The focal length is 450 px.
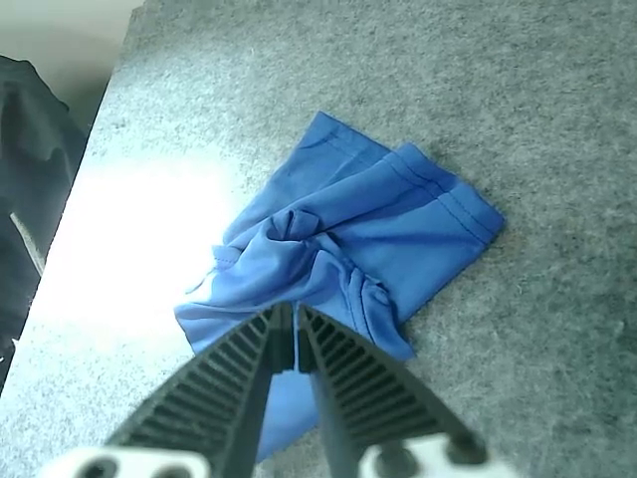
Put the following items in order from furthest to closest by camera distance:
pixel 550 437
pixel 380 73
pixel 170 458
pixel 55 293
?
pixel 55 293
pixel 380 73
pixel 550 437
pixel 170 458

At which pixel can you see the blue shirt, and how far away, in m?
(349,249), 0.296 m

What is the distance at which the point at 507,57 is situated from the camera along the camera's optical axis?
0.997 feet

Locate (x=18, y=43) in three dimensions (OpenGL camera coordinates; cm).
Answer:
(-36.4, 24.0, -54.7)

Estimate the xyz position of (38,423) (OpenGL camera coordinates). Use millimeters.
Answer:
(-233, -154, -375)

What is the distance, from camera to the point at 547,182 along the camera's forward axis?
10.38 inches

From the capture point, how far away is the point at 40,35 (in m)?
0.544

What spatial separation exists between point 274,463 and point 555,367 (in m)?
0.171

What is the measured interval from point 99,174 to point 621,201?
44.7 cm

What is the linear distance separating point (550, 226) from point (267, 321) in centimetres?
19.9

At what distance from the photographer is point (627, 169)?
0.812 ft

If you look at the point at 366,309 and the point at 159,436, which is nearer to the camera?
the point at 159,436

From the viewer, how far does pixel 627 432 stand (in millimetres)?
208

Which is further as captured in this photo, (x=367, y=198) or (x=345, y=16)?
(x=345, y=16)

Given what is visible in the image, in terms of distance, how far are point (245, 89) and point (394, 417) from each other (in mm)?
374

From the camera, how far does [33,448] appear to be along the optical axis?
0.368 meters

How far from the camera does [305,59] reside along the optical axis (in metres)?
0.389

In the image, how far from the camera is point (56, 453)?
1.166 feet
